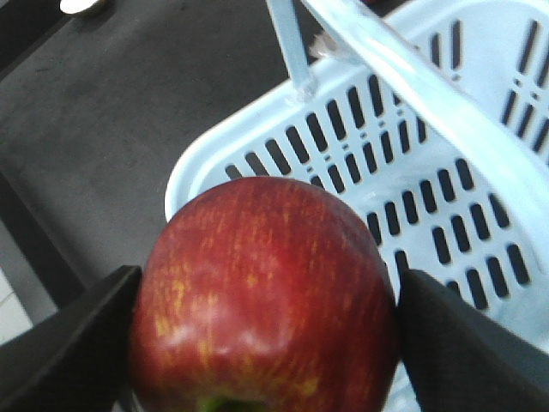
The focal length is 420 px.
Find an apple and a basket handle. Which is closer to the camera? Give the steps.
Apple: pixel (263, 311), depth ≈ 8.6 cm
Basket handle: pixel (515, 172), depth ≈ 11.4 cm
Comparison: 8.6 < 11.4
Closer to the camera: apple
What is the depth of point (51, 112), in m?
0.580
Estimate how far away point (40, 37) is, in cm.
65.9
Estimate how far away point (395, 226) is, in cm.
36.3
